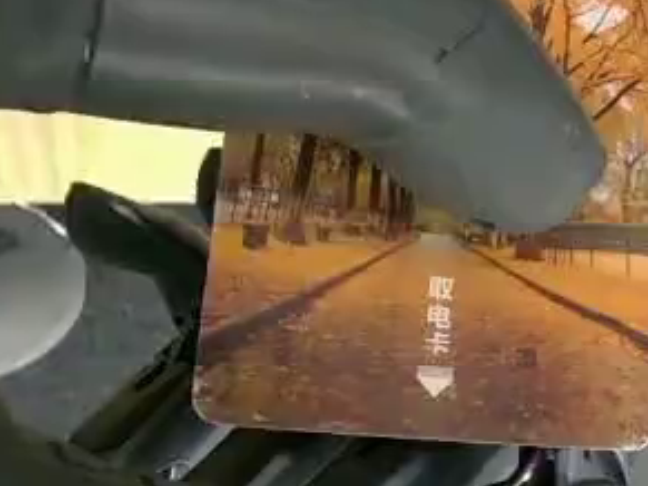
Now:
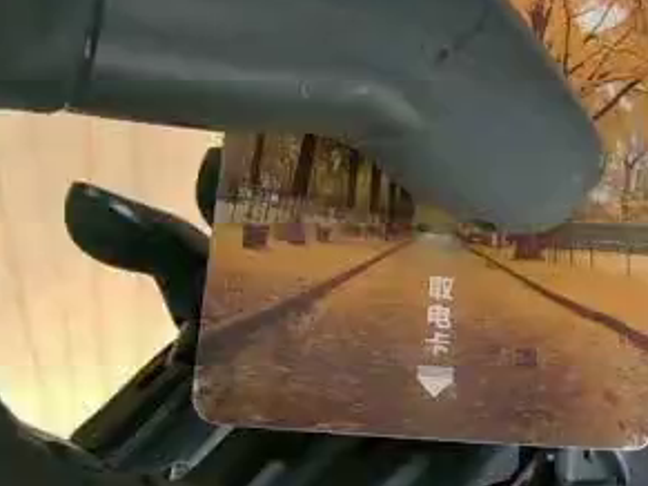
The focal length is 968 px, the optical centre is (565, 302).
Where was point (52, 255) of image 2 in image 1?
out of view
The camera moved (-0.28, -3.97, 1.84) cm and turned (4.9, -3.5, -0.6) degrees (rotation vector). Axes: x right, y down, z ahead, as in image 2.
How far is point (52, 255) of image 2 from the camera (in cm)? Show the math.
Match in image 1: out of view, so can't triangulate
Depth by eye ≈ 20.1 cm
